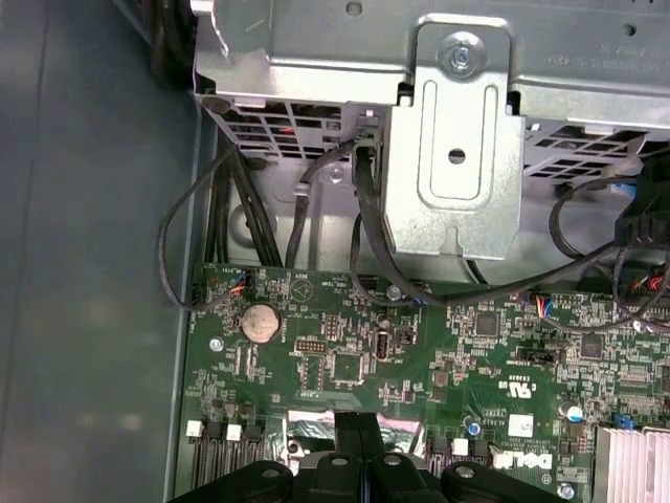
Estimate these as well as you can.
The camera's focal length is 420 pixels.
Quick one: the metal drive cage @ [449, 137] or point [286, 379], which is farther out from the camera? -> point [286, 379]
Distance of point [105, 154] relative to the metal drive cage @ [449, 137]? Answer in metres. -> 0.117 m
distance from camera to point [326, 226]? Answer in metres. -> 0.243 m
